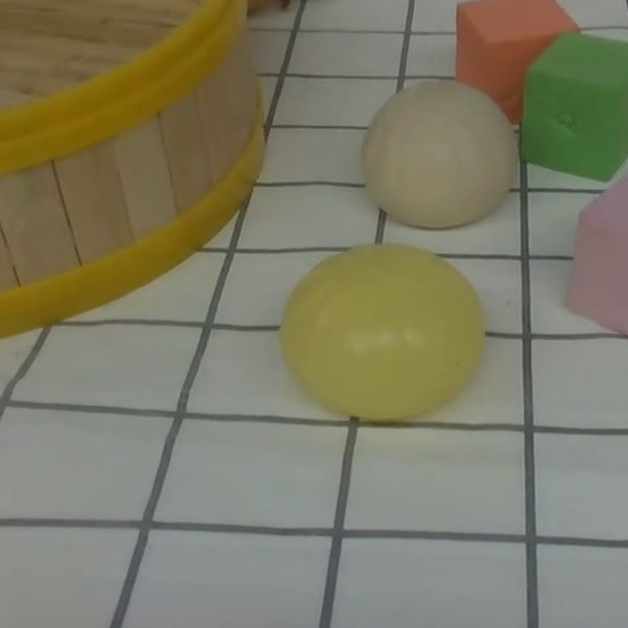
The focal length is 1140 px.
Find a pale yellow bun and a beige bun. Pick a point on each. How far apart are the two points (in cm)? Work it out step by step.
Pale yellow bun: pixel (382, 329), depth ≈ 28.6 cm
Beige bun: pixel (438, 153), depth ≈ 35.0 cm
Gap in the image plane ≈ 6.1 cm
Depth gap = 35.0 - 28.6 = 6.4 cm
Straight-line distance = sqrt(gap in the image plane^2 + depth gap^2) = sqrt(6.1^2 + 6.4^2) = 8.8 cm
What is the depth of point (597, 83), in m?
0.37
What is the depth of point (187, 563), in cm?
27.2
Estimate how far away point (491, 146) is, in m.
0.36
